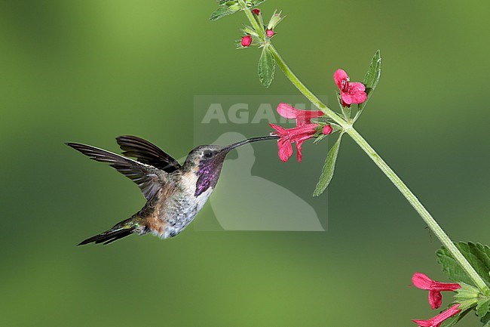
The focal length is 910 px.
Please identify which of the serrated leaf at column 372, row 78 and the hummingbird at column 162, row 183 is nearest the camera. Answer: The serrated leaf.
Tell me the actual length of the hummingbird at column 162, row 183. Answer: Approximately 3.7 inches.
